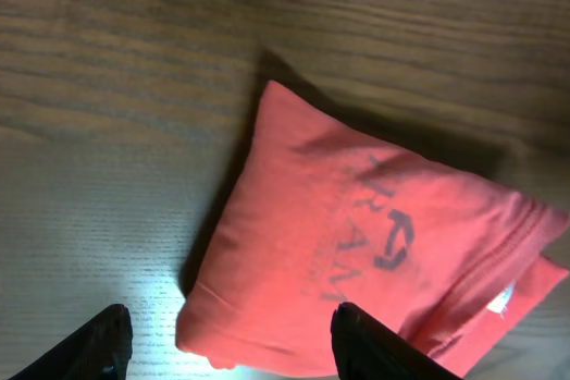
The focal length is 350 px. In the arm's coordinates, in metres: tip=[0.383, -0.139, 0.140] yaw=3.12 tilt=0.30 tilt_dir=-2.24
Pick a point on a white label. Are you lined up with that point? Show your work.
White label: pixel (497, 305)
Where the gripper would land: (191, 199)
Error right in the image ≈ 0.191 m
Error up in the image ≈ -0.063 m
Image right, in the arm's axes = (cos(yaw), sin(yaw)) = (cos(3.12), sin(3.12)) = (-1.000, 0.022)
Image up, in the arm's axes = (-sin(yaw), cos(yaw)) = (-0.022, -1.000)
Move = error right · image right + error up · image up = 0.191 · (-1.000, 0.022) + (-0.063) · (-0.022, -1.000) = (-0.190, 0.067) m
New position = tip + move = (0.383, -0.139) + (-0.190, 0.067) = (0.193, -0.072) m
Length of the move = √((-0.190)² + 0.067²) = 0.201 m
Lined up (within 0.02 m)? 0.201 ≥ 0.02, so no
